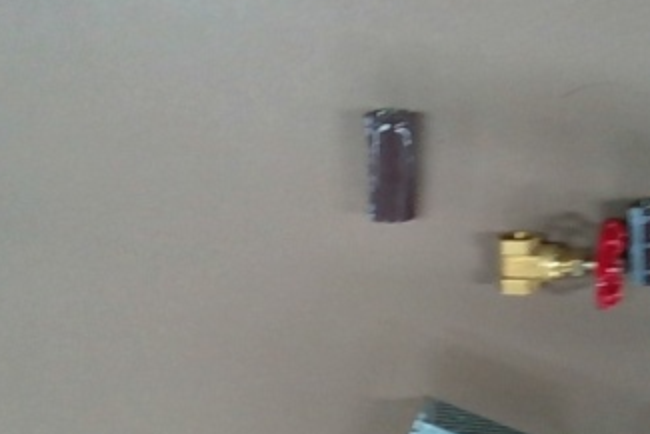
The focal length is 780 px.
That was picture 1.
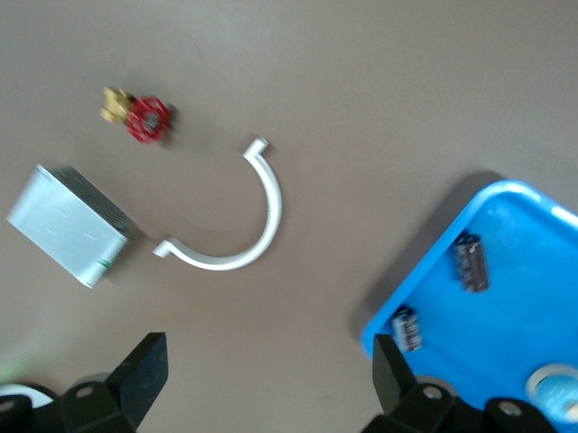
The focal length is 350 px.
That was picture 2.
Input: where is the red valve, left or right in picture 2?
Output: left
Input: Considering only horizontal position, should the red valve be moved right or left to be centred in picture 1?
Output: left
